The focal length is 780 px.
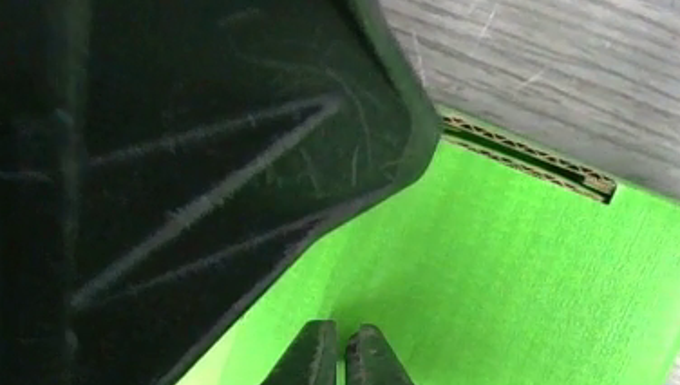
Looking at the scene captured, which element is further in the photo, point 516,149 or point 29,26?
point 516,149

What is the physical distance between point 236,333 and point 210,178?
0.078 meters

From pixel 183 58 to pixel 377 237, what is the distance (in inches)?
2.81

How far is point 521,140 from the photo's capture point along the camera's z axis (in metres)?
0.161

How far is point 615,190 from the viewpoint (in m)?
0.128

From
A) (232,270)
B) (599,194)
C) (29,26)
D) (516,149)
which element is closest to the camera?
(29,26)

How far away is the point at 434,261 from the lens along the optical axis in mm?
138

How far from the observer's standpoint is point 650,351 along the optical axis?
5.13 inches

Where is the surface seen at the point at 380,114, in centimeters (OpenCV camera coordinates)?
(0.6, -1.1, 11.2)

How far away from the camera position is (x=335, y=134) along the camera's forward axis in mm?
106

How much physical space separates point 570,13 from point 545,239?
55 millimetres

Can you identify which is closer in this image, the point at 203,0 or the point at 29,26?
the point at 29,26

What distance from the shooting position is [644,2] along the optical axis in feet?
0.519

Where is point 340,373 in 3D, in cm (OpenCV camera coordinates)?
(0.0, 3.3, 14.2)

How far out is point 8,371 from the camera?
0.206 ft

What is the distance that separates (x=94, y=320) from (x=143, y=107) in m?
0.026

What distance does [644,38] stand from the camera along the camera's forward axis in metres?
0.159

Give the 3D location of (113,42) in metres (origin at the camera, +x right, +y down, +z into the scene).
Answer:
(-0.020, -0.013, 0.069)

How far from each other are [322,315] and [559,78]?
0.227 ft

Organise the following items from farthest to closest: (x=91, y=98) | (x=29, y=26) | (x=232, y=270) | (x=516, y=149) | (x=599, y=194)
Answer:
1. (x=516, y=149)
2. (x=599, y=194)
3. (x=232, y=270)
4. (x=91, y=98)
5. (x=29, y=26)

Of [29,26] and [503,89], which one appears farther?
[503,89]

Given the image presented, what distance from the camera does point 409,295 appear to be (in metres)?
0.141
